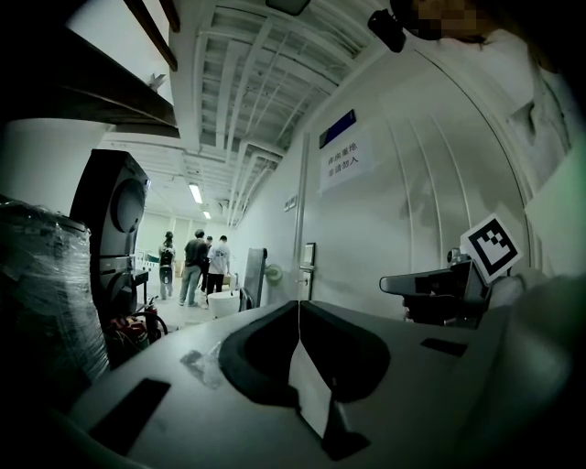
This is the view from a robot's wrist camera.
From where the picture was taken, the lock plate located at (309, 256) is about 70.3cm away.
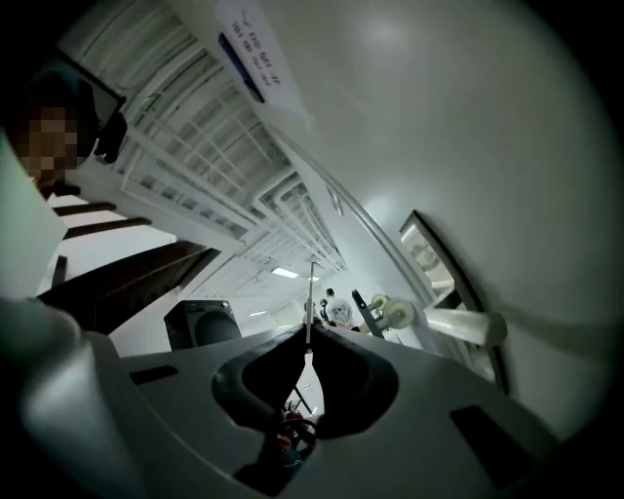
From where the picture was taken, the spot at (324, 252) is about 329.5cm away.
